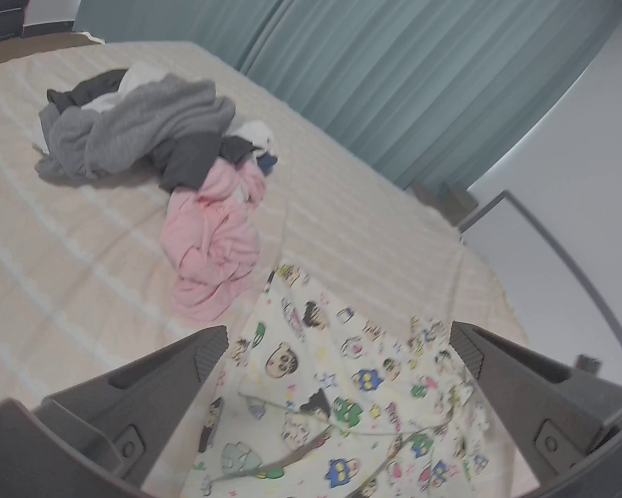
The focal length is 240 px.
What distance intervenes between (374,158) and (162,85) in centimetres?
137.1

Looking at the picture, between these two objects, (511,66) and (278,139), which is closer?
(278,139)

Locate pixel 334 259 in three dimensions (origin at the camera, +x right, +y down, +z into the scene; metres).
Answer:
(0.053, 0.024, 0.538)

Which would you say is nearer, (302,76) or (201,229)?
(201,229)

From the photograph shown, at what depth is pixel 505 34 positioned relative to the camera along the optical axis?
28.98 inches

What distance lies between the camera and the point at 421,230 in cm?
97.9

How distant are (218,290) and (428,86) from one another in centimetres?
147.4

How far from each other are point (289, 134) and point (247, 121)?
0.421m

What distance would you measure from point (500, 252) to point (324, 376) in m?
1.258

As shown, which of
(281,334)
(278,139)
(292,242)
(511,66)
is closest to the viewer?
(281,334)

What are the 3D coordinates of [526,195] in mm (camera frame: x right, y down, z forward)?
(1262, -274, 1028)

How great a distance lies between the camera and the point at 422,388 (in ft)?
1.342

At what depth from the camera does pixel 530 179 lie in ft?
3.385

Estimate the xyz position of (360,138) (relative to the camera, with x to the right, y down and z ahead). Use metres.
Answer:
(0.302, -0.687, 1.352)

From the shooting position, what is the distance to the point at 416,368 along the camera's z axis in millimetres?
435

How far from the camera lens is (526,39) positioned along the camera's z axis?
711mm

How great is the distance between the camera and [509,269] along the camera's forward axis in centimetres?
97.5

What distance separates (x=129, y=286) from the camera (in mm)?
264

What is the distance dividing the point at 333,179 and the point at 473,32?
1.248 m

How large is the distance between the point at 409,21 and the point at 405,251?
1219 millimetres

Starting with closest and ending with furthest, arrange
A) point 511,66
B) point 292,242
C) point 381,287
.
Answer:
point 292,242, point 381,287, point 511,66

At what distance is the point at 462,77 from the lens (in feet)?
3.234

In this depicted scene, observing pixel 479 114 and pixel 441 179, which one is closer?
pixel 479 114
